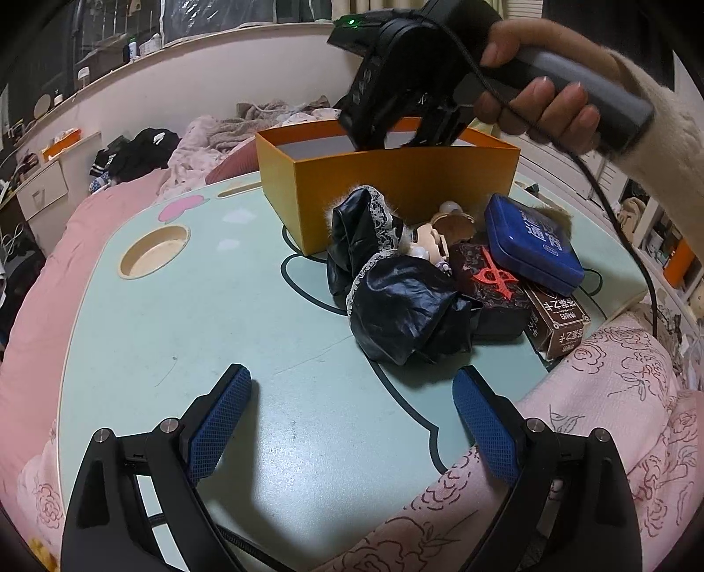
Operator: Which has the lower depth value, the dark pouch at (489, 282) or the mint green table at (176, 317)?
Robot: dark pouch
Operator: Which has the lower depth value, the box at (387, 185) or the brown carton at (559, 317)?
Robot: brown carton
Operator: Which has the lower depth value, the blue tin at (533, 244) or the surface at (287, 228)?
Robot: blue tin at (533, 244)
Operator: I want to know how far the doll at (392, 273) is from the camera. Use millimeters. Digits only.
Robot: 109
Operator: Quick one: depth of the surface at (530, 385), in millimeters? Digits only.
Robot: 112
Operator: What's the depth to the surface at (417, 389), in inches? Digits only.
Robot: 4.6
